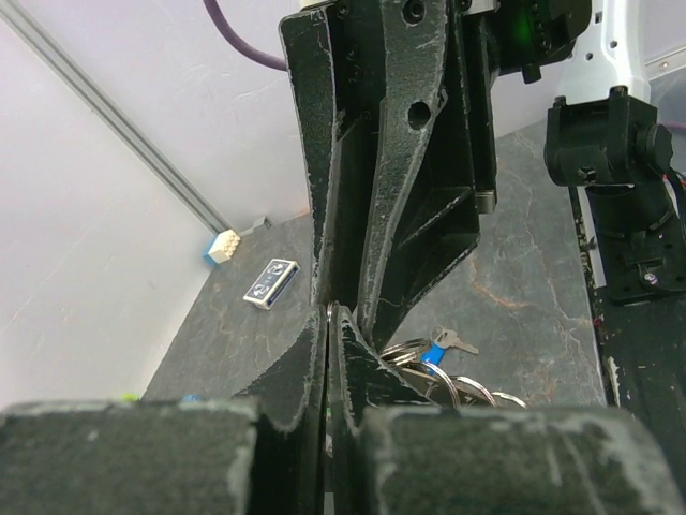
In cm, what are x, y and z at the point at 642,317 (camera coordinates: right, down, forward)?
(25.6, 5.1, 39.6)

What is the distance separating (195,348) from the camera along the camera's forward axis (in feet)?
2.618

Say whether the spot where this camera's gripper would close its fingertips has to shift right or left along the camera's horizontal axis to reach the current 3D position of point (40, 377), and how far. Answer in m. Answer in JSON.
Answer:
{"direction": "left", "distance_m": 0.457}

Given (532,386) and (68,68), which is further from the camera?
(68,68)

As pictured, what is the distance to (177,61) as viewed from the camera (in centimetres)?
80.0

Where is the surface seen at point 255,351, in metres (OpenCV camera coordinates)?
(-0.130, 0.139, 0.687)

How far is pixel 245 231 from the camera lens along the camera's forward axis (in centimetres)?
102.4

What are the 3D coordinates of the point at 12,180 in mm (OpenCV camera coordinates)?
(-532, -123, 729)

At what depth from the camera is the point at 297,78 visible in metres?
0.169

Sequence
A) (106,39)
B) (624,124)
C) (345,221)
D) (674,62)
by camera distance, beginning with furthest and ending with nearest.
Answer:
(106,39)
(674,62)
(624,124)
(345,221)

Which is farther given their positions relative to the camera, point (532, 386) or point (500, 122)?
point (500, 122)

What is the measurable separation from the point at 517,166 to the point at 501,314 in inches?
10.02

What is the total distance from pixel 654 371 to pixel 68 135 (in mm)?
928

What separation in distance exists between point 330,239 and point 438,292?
1.377 ft

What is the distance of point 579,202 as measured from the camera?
0.531m

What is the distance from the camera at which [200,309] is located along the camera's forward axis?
0.885 m

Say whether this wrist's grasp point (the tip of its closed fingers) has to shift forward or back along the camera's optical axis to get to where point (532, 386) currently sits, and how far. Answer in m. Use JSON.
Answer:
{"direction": "forward", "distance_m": 0.261}

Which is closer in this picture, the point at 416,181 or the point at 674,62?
the point at 416,181

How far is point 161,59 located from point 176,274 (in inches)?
15.97

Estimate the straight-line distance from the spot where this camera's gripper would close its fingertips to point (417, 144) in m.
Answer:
0.063

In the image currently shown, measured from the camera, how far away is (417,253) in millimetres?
172

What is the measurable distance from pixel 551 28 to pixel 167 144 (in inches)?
32.93

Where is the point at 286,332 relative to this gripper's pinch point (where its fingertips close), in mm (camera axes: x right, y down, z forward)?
(-78, 90, 529)

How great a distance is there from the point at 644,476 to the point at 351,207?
0.139m

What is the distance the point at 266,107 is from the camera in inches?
32.41

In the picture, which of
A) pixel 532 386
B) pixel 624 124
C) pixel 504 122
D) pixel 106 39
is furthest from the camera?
pixel 106 39

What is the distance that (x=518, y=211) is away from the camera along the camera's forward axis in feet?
1.894
